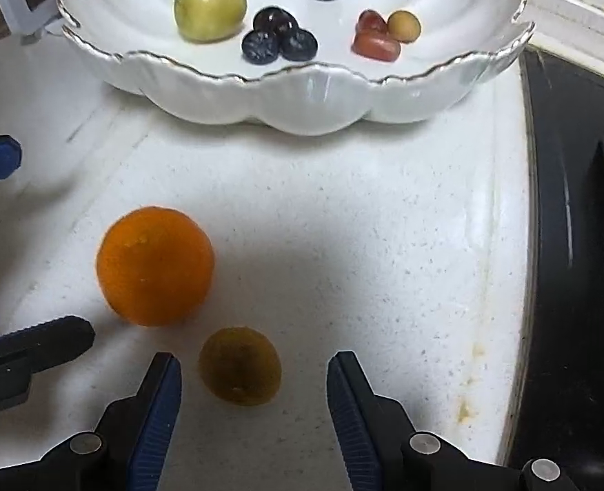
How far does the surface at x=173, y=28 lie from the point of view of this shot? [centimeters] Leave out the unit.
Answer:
26.6
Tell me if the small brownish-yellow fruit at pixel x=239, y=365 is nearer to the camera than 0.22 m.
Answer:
Yes
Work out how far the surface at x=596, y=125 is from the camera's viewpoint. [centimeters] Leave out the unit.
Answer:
23.2
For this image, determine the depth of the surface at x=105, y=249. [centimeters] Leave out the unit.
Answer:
14.1
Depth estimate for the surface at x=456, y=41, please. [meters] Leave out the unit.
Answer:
0.243
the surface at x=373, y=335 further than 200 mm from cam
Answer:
No
